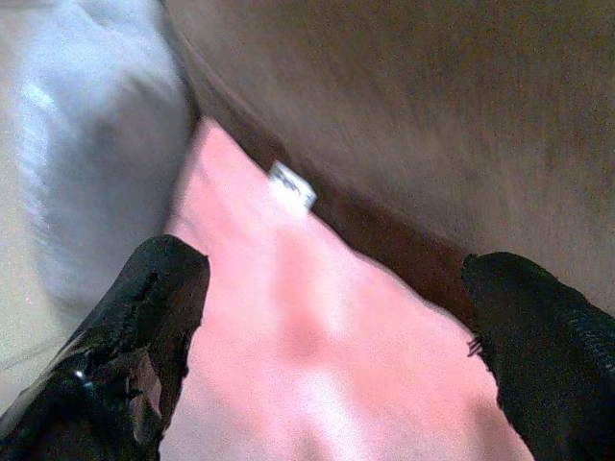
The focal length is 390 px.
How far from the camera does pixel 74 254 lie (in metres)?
0.309

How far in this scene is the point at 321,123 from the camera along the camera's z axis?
0.203 metres

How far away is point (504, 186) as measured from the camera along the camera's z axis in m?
0.167

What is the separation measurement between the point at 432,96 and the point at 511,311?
5.03 inches

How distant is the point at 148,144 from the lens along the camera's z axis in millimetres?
284

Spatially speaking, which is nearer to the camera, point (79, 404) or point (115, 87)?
point (79, 404)

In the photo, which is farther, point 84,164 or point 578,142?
point 84,164

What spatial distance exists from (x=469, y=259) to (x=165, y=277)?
0.258ft

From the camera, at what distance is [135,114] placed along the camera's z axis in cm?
26.7

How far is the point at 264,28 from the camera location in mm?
231

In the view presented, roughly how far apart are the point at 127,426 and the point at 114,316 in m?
0.017

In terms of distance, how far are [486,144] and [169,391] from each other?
157 mm

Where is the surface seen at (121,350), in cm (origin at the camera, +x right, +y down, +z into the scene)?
(-2.9, 1.9, 6.1)

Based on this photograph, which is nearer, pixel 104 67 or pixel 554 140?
pixel 554 140

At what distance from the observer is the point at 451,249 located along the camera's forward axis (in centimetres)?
18.7

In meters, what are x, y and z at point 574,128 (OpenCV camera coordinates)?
(0.112, -0.042, 0.165)

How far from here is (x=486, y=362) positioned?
9.9 cm
